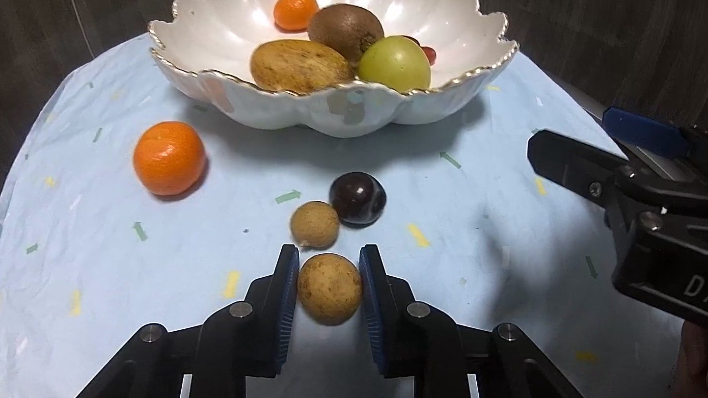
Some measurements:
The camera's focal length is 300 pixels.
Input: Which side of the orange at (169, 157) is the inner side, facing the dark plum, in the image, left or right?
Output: Right
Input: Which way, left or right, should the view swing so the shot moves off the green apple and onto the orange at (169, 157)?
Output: Left
